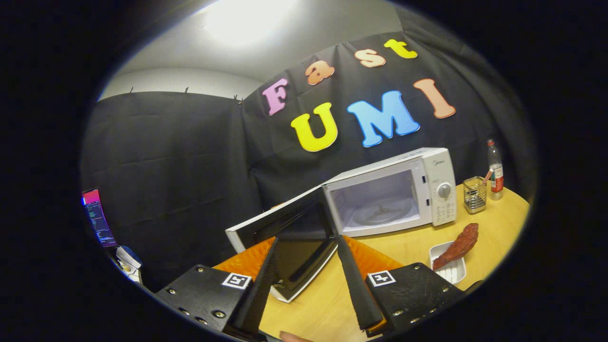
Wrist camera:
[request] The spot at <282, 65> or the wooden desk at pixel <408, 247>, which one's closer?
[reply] Looks like the wooden desk at pixel <408, 247>.
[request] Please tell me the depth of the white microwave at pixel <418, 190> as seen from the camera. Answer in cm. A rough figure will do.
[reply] 30cm from the camera.
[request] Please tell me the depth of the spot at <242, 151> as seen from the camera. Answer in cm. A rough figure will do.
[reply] 111cm or so.
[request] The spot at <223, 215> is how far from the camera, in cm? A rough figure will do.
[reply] Around 86cm.
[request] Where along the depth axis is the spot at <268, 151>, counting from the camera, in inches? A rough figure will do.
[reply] Estimated at 42in.
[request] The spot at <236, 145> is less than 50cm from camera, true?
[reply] no
